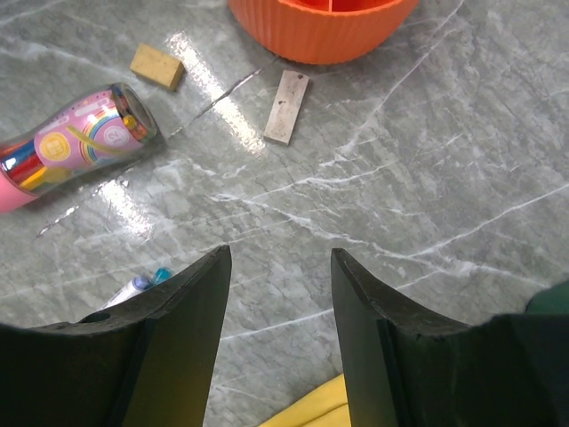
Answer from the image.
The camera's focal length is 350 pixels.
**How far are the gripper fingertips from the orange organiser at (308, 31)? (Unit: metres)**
0.135 metres

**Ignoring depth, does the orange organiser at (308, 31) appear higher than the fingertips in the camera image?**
yes

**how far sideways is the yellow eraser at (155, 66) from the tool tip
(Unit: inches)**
left 3.8 inches

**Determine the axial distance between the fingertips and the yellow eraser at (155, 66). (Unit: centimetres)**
16.5 centimetres

